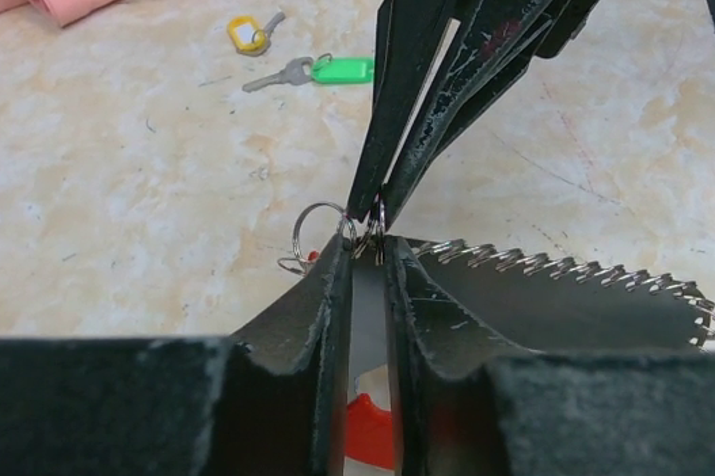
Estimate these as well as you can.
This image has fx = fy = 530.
[request] Looking at the image, how far left or right of the fingertips is the yellow-tagged key located at (248, 33)?
Options: right 0.09 m | left 0.09 m
[reply] left 0.09 m
[request] Please say whether the green-tagged key located at (331, 69) lies to the right of the robot's hand.
Options: No | Yes
[reply] No
[request] How far are the gripper fingertips from the strip located at (577, 311)?
Options: 0.02 m | 0.01 m | 0.04 m | 0.07 m
[reply] 0.07 m
[request] Depth of the yellow-tagged key located at (248, 33) from the viewer?
Options: 0.25 m | 0.40 m | 0.66 m
[reply] 0.40 m
[request] How far ahead along the tool axis is the green-tagged key located at (331, 69) from the TCP?
Options: 0.41 m | 0.11 m | 0.80 m | 0.21 m
[reply] 0.21 m
